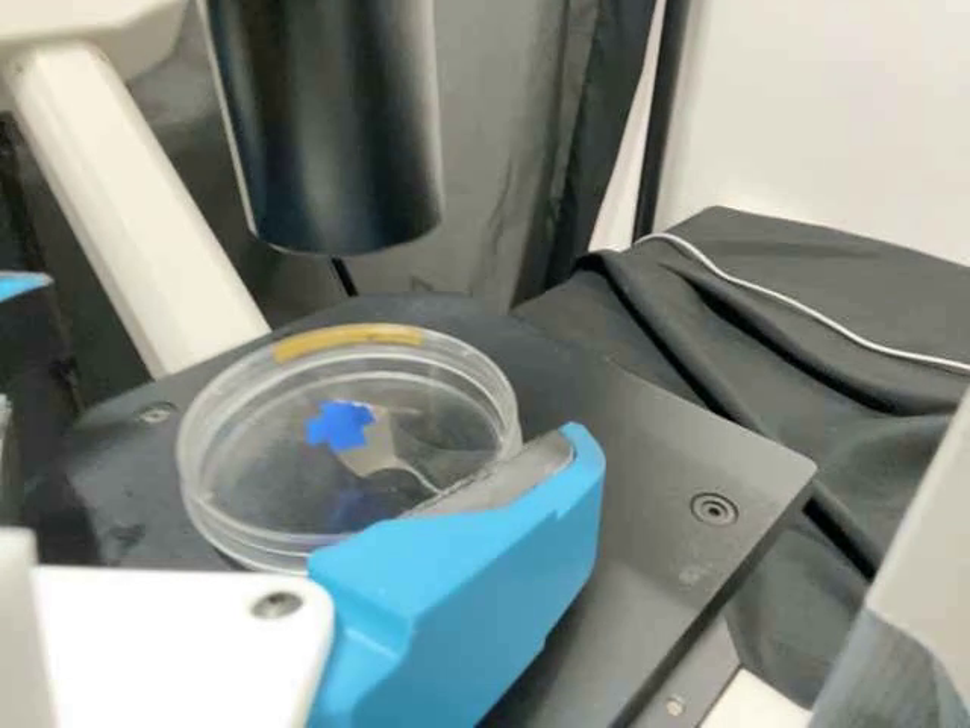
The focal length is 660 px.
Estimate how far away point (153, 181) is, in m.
0.265
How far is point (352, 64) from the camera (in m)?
0.126
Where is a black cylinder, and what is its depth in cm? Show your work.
Pixel: (328, 82)
Edge pixels: (229, 130), (438, 119)
Size in the image = sqrt((438 - 229)^2 + (130 - 119)^2) = 209 px
Actual size ≈ 4.3 cm
Depth = focal length * actual size / size in the image = 660 * 4.3 / 209 = 13.6 cm
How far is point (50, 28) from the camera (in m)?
0.251
